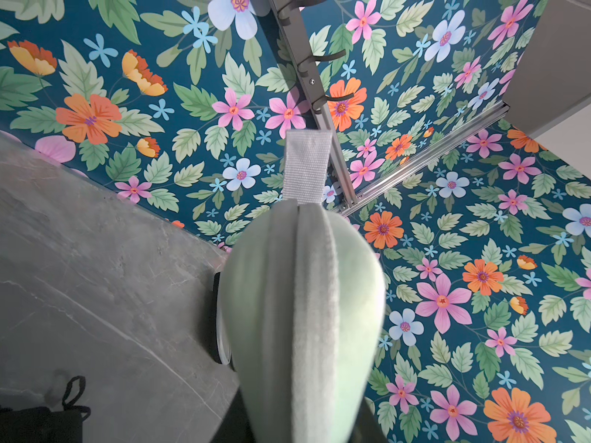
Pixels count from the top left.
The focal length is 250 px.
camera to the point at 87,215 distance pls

14.9 inches

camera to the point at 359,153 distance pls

26.5 inches

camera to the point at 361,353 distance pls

2.3 inches

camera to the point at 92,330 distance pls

11.8 inches

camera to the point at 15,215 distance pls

11.5 inches

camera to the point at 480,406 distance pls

21.9 inches

